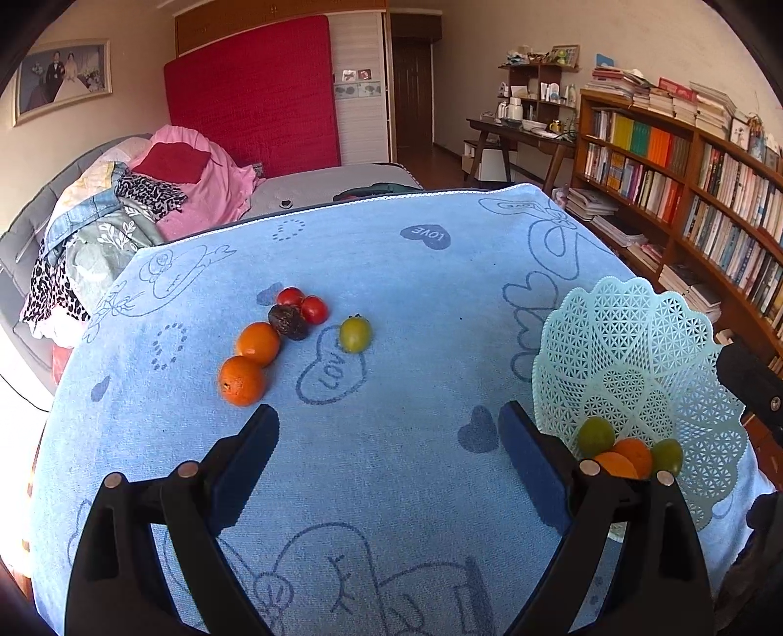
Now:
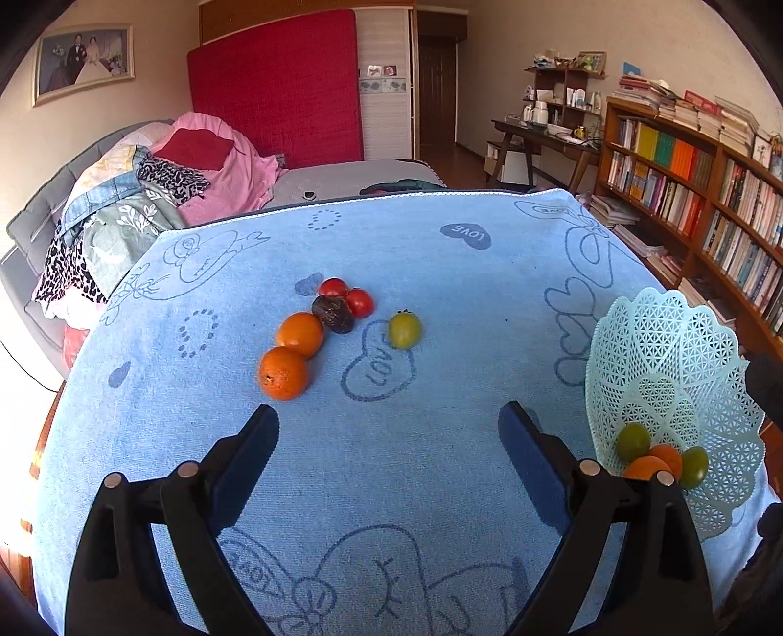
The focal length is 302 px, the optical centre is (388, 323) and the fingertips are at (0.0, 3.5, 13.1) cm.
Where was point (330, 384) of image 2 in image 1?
[285, 389]
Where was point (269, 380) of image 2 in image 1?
[226, 388]
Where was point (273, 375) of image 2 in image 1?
[230, 382]
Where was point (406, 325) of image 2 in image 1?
[357, 329]
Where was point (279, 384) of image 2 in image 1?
[235, 391]
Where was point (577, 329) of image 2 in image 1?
[537, 324]
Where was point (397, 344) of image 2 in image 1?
[349, 348]
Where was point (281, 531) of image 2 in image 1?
[242, 528]
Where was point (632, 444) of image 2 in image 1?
[595, 439]
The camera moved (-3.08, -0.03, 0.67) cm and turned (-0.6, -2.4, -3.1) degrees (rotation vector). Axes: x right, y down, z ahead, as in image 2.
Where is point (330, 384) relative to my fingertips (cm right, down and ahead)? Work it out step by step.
Match in image 1: (285, 389)
Lens distortion: too large to triangulate
Estimated depth ≈ 22.6 cm
Right of the camera ≈ -4.5 cm
Down from the camera ≈ 4.7 cm
Offset = (right, down, depth) - fingertips = (-4.5, 4.7, 22.6) - (0.0, 3.5, 13.1) = (-4.5, 1.2, 9.5) cm
If I closed now, would that point be between the fingertips? no
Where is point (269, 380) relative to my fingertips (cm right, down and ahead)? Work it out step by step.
Match in image 1: (226, 388)
Lens distortion: too large to triangulate
Estimated depth ≈ 19.5 cm
Right of the camera ≈ -8.3 cm
Down from the camera ≈ 4.0 cm
Offset = (right, down, depth) - fingertips = (-8.3, 4.0, 19.5) - (0.0, 3.5, 13.1) = (-8.3, 0.5, 6.4) cm
If I closed now, would that point be between the fingertips? no
